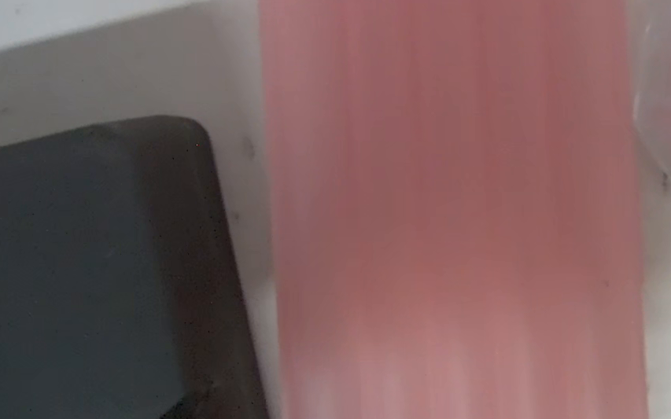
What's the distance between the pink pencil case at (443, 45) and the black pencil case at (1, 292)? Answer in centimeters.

Taking depth into account, the pink pencil case at (443, 45) and the black pencil case at (1, 292) are 9.7 cm apart.

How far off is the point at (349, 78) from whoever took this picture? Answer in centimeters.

Seen from the camera, the point at (349, 78) lies at a depth of 10.2 cm.

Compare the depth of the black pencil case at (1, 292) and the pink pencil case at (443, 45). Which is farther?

Given the black pencil case at (1, 292) and the pink pencil case at (443, 45), the farther one from the lens is the black pencil case.

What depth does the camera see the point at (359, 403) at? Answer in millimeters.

The range from the camera to the point at (359, 403) is 109 mm.

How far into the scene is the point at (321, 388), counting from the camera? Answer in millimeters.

From where the picture was taken, the point at (321, 388) is about 112 mm away.

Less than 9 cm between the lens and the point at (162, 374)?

nope

